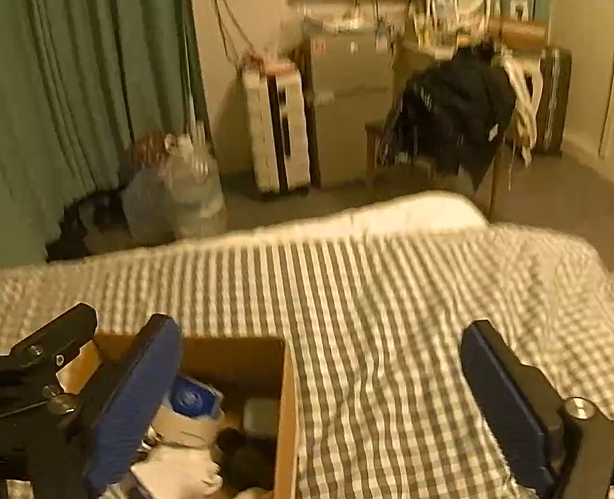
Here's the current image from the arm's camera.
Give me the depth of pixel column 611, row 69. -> 5.6 feet
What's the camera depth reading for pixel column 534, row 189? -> 6.3 feet
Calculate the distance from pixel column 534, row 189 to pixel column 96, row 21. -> 8.3 feet
